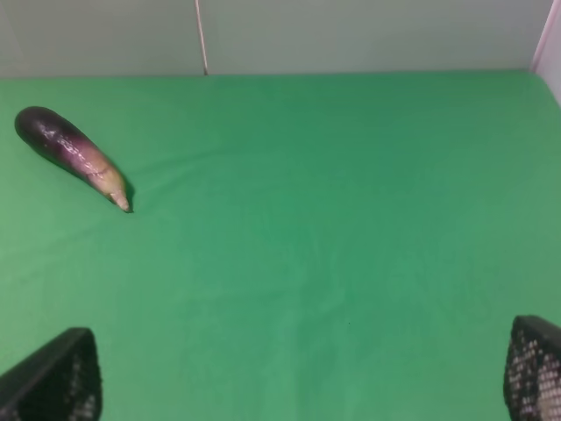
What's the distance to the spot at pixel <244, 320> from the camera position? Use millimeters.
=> 421 mm
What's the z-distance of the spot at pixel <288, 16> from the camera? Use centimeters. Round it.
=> 64 cm
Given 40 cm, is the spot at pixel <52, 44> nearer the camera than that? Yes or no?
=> No
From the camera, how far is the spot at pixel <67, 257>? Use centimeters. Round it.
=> 47 cm
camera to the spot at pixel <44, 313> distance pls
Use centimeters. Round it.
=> 43 cm
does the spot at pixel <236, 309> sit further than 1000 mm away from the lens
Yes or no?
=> No
